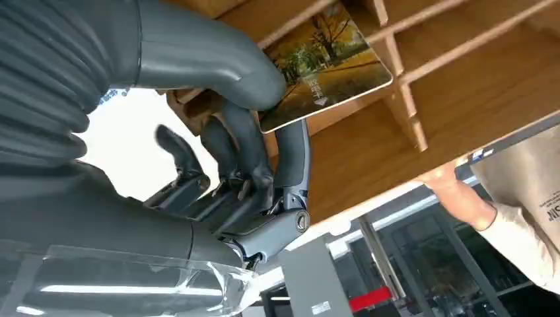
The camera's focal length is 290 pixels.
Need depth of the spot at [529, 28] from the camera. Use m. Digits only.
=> 0.171
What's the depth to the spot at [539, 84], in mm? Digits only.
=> 155
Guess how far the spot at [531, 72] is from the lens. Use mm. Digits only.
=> 160
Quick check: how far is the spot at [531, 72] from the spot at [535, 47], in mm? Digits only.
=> 18
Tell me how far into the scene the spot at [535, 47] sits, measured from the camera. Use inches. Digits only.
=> 6.5
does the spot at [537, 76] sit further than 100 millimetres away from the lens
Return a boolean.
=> True
